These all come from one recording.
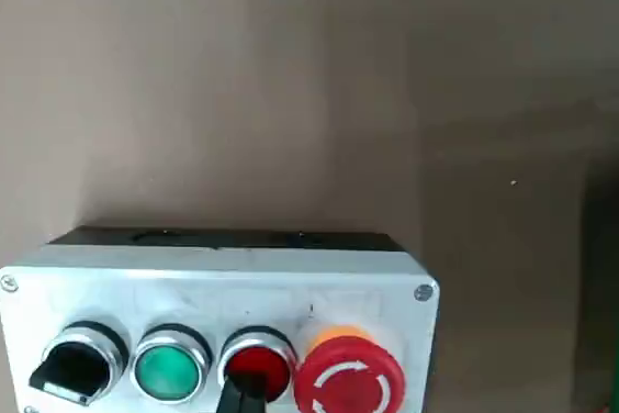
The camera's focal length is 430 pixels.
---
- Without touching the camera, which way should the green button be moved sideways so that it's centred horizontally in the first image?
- Right.
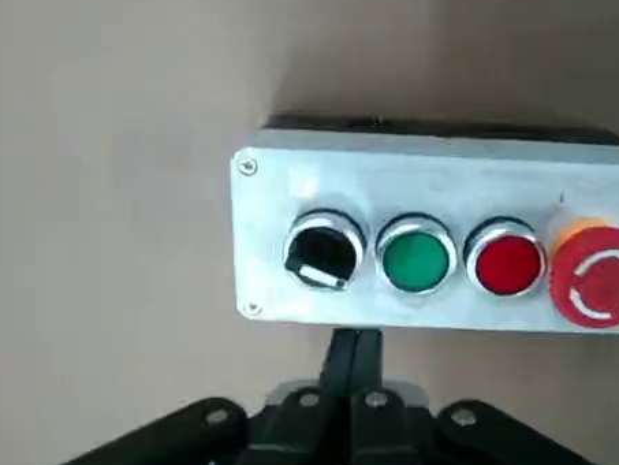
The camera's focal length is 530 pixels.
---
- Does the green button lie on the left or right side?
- Right.
